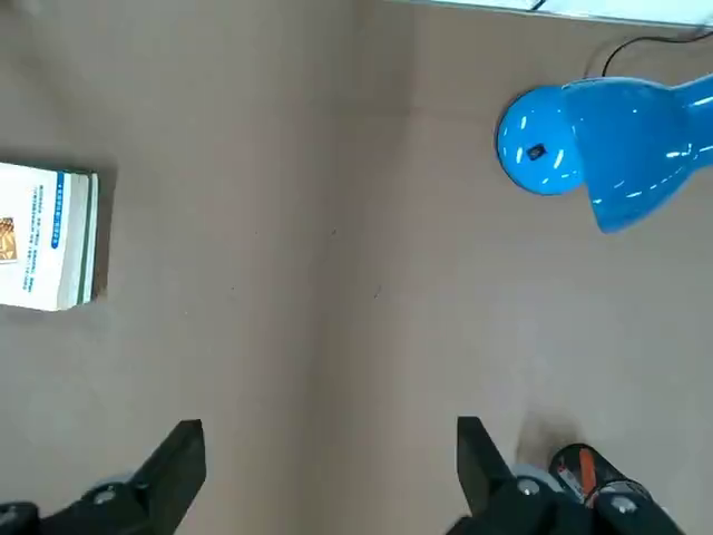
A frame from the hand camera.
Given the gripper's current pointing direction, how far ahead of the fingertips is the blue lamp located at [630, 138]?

11.6cm.

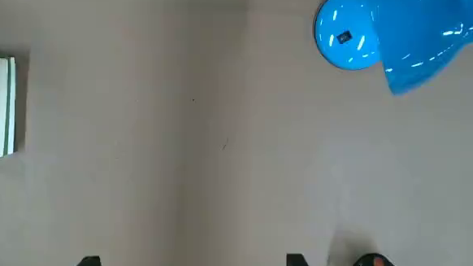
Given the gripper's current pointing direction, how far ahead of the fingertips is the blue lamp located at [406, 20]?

10.5cm.

